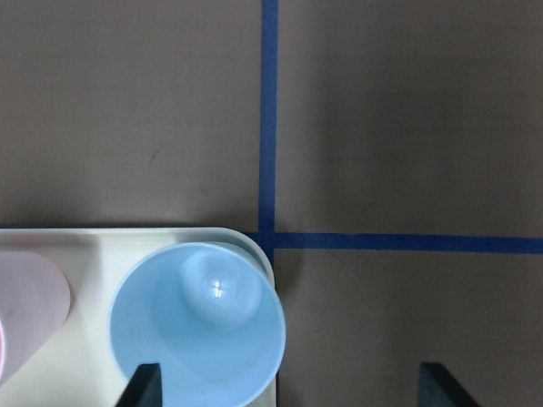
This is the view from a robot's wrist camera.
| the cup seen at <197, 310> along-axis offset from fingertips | 4.0 inches. |
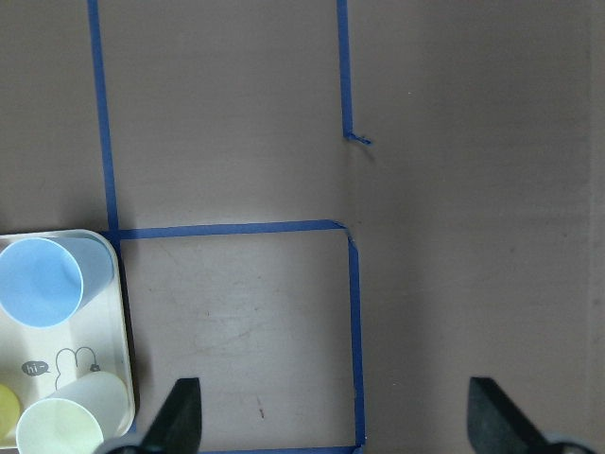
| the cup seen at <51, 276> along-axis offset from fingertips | 10.5 inches. |
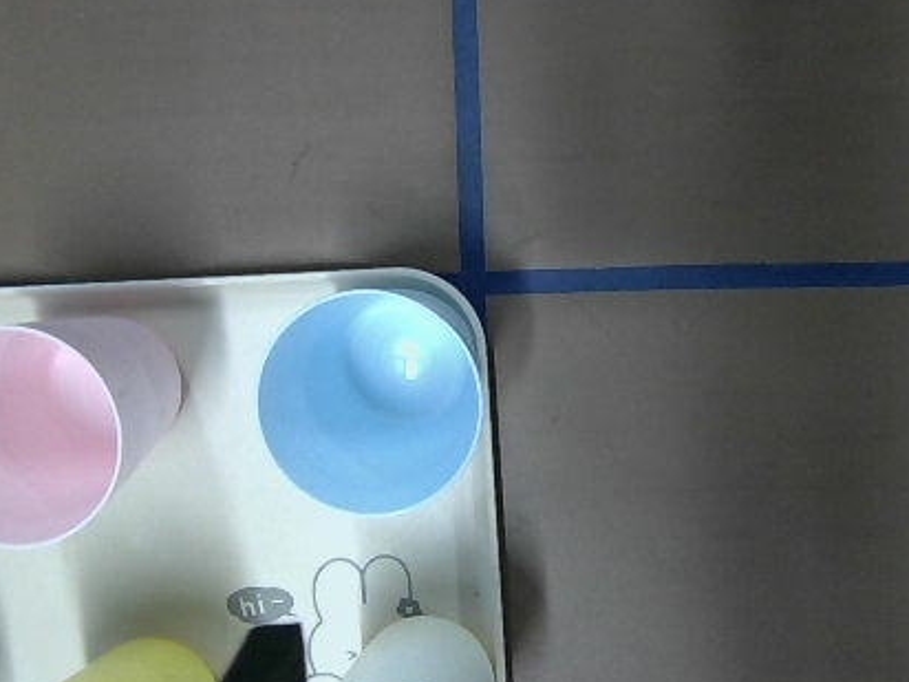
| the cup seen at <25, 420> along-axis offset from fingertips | 9.2 inches. |
